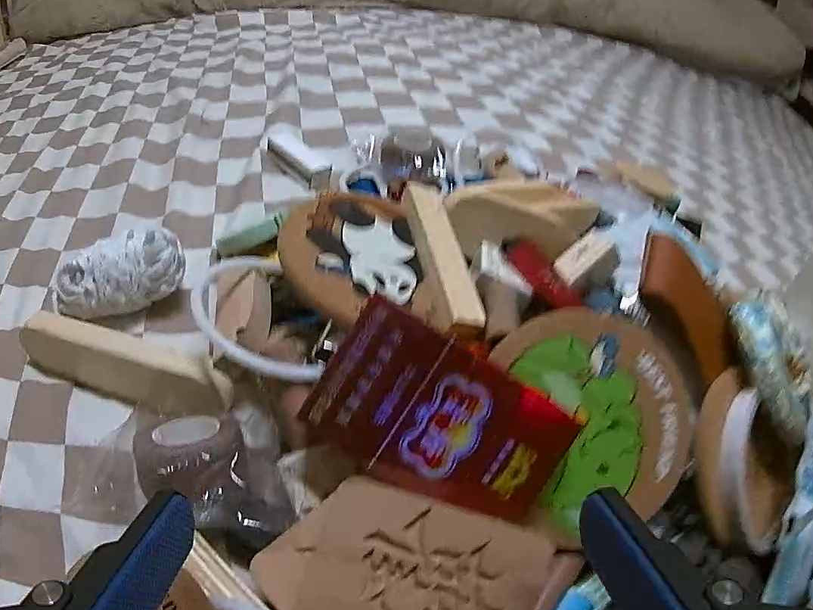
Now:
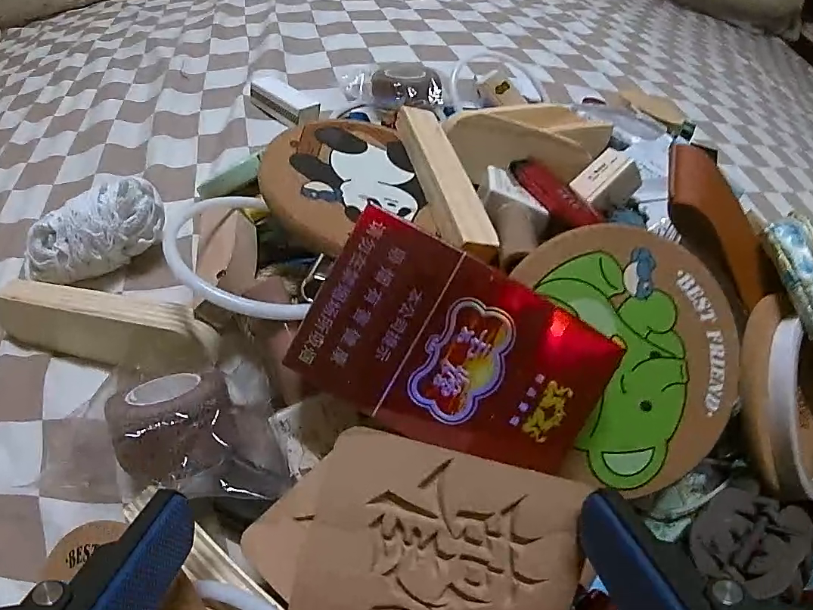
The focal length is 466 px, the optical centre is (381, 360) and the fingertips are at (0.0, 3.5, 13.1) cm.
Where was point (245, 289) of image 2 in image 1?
[261, 348]
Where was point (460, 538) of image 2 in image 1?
[435, 572]
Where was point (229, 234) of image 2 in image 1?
[247, 293]
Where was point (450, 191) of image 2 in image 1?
[445, 271]
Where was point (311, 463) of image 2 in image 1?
[313, 503]
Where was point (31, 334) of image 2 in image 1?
[55, 364]
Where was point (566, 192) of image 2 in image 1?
[549, 273]
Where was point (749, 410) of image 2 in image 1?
[701, 474]
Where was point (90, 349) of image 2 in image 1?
[113, 385]
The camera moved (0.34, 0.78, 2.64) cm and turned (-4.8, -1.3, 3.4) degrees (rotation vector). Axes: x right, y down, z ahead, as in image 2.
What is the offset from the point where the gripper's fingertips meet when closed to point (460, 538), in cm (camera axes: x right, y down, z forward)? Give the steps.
Same point in image 1: (435, 572)
Lens distortion: too large to triangulate
Depth by eye ~ 11.1 cm
Right of the camera ~ 2.0 cm
Down from the camera ~ 4.5 cm
From the fingertips = (right, down, depth) - fingertips = (2.0, 4.5, 11.1) - (0.0, 3.5, 13.1) = (2.0, 1.0, -2.0) cm
Between the fingers? yes
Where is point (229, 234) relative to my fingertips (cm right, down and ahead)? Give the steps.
Same point in image 1: (247, 293)
Lens distortion: too large to triangulate
Depth by eye ~ 18.4 cm
Right of the camera ~ -6.4 cm
Down from the camera ~ -5.3 cm
From the fingertips = (right, down, depth) - fingertips = (-6.4, -5.3, 18.4) - (0.0, 3.5, 13.1) = (-6.4, -8.8, 5.3) cm
Between the fingers? no
